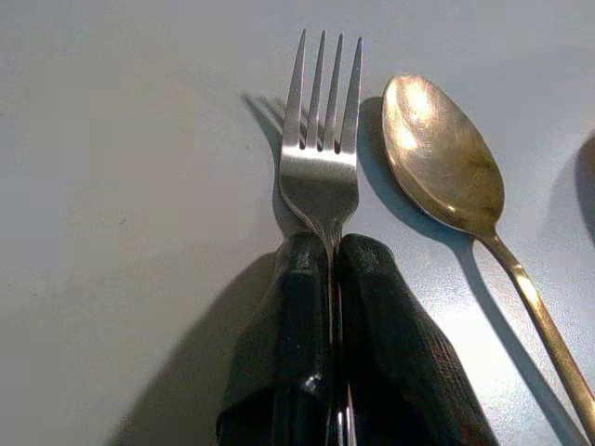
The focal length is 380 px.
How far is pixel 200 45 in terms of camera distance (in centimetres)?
13.1

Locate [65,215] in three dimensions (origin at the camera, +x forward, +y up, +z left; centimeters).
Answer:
(9.4, 0.2, 5.9)

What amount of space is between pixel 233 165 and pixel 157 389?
61mm

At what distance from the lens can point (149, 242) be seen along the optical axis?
0.09 m

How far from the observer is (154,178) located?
0.10m

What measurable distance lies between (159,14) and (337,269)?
11.3 centimetres

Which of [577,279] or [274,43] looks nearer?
[577,279]

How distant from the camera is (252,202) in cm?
10.5

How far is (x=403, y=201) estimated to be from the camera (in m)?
0.11

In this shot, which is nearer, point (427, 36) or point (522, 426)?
point (522, 426)

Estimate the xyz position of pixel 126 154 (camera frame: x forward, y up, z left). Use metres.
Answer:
(0.105, 0.019, 0.049)

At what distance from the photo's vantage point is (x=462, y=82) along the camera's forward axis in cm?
14.8

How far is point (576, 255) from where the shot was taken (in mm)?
117

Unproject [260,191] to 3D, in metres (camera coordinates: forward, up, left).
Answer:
(0.107, 0.009, 0.011)

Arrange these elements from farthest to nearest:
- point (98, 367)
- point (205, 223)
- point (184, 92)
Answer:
point (184, 92) → point (205, 223) → point (98, 367)

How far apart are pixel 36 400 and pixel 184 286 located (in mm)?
36

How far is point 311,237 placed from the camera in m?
0.10

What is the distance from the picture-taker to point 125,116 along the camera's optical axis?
0.11 meters

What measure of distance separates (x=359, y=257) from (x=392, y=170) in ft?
0.12

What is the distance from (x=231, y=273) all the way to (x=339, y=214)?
0.04 metres

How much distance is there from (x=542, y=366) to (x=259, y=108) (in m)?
0.11

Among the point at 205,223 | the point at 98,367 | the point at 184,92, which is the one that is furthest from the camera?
the point at 184,92

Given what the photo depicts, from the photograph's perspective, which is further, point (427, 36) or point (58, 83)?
point (427, 36)
